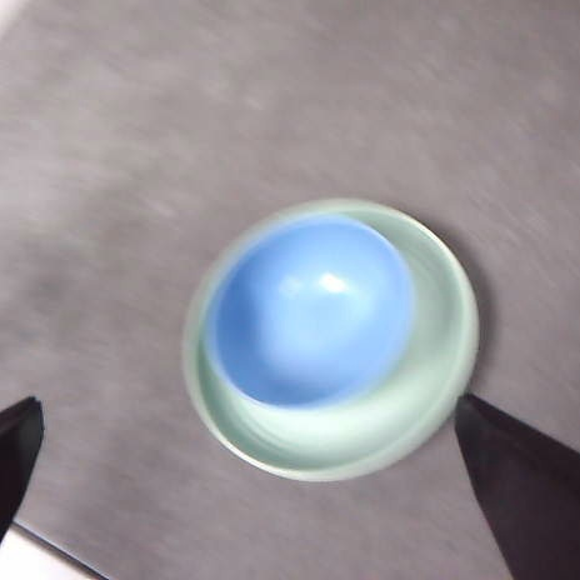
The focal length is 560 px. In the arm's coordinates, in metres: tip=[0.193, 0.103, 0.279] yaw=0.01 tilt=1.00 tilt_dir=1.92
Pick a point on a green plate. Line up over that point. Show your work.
Green plate: pixel (348, 439)
Where the gripper would land: (456, 546)
Offset right in the image ≈ -0.054 m
Offset up in the image ≈ 0.064 m
Image right, in the arm's axes = (cos(yaw), sin(yaw)) = (cos(0.01), sin(0.01)) = (1.000, 0.010)
Image up, in the arm's axes = (-sin(yaw), cos(yaw)) = (-0.010, 1.000)
Move = offset right · image right + offset up · image up = -0.054 · (1.000, 0.010) + 0.064 · (-0.010, 1.000) = (-0.055, 0.063) m
Target = tip + move = (0.193, 0.103) + (-0.055, 0.063) = (0.138, 0.166) m
Length of the move = √((-0.055)² + 0.063²) = 0.084 m
Lined up already (within 0.02 m)? 0.084 ≥ 0.02, so no
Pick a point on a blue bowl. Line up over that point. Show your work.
Blue bowl: pixel (309, 314)
Where the gripper would land: (456, 546)
Offset right in the image ≈ -0.074 m
Offset up in the image ≈ 0.158 m
Image right, in the arm's axes = (cos(yaw), sin(yaw)) = (cos(0.01), sin(0.01)) = (1.000, 0.010)
Image up, in the arm's axes = (-sin(yaw), cos(yaw)) = (-0.010, 1.000)
Move = offset right · image right + offset up · image up = -0.074 · (1.000, 0.010) + 0.158 · (-0.010, 1.000) = (-0.076, 0.157) m
Target = tip + move = (0.193, 0.103) + (-0.076, 0.157) = (0.117, 0.260) m
Length of the move = √((-0.076)² + 0.157²) = 0.174 m
Lined up already (within 0.02 m)? 0.174 ≥ 0.02, so no
